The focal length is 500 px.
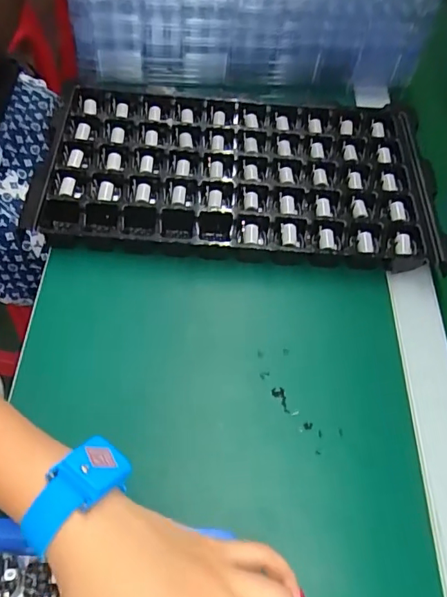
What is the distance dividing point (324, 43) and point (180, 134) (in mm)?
187

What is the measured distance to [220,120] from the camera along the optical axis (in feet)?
1.67

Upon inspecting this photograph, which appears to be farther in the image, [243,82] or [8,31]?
[8,31]

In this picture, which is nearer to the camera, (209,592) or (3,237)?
(209,592)

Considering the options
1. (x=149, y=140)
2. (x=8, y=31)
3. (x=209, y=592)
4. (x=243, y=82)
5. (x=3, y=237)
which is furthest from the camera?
(x=8, y=31)

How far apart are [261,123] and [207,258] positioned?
16.9 cm

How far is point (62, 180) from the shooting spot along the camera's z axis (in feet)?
1.45

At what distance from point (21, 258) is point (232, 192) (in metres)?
0.35

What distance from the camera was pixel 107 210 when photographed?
1.427ft

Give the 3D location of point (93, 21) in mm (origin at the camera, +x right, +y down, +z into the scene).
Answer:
(-129, -273, 506)

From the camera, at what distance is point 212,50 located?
524 millimetres

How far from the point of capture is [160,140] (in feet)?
1.65

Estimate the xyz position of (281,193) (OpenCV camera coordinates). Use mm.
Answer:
(52, -94, 458)

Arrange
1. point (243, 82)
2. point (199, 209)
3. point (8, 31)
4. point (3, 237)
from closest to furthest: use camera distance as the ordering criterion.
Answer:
1. point (199, 209)
2. point (243, 82)
3. point (3, 237)
4. point (8, 31)

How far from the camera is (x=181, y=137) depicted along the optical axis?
0.49m

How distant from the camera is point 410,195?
1.527 ft

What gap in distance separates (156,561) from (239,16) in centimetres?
49.5

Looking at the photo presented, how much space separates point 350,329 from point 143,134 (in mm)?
271

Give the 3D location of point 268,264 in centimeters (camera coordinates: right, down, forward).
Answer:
(3.9, -2.9, 43.9)

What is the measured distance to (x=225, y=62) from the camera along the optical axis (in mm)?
540

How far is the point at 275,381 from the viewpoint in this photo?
1.259 ft

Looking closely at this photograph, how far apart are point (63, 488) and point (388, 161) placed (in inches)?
16.38
